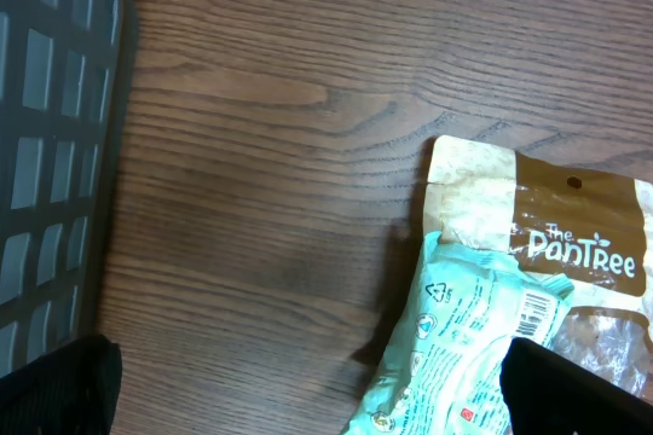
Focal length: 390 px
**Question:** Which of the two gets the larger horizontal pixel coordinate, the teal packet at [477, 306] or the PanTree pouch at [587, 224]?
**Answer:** the PanTree pouch

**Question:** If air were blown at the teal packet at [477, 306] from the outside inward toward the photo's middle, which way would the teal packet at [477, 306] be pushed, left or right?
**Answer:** left

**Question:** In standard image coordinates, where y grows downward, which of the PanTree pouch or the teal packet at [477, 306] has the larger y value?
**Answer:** the teal packet

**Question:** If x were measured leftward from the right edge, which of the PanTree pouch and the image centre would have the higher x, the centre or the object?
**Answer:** the centre

